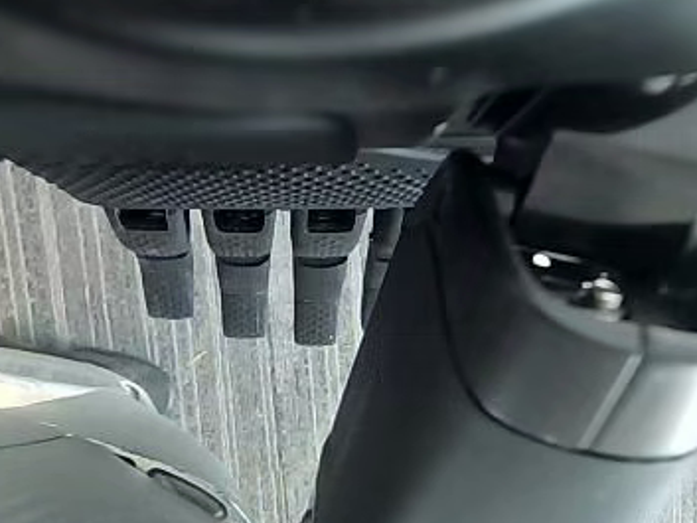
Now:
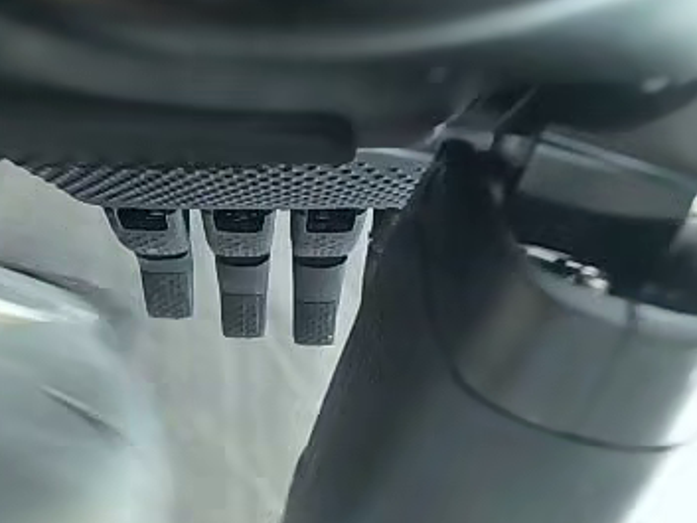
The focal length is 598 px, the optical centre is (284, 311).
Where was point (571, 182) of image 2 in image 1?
on the gripper
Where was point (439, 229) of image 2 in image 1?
on the gripper
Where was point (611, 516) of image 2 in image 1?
on the gripper
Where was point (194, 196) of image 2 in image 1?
on the gripper
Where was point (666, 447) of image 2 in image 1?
on the gripper
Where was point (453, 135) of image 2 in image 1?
on the gripper
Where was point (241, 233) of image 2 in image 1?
on the gripper
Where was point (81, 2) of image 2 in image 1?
on the gripper
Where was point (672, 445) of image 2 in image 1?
on the gripper
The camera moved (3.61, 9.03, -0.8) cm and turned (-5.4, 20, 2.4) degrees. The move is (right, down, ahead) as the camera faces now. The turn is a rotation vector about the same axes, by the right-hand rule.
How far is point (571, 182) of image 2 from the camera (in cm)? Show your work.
In image 1: it moves with the camera, so can't triangulate
Estimated depth ≈ 5.7 cm
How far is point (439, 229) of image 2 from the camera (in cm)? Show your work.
In image 1: it moves with the camera, so can't triangulate
Estimated depth ≈ 6.3 cm
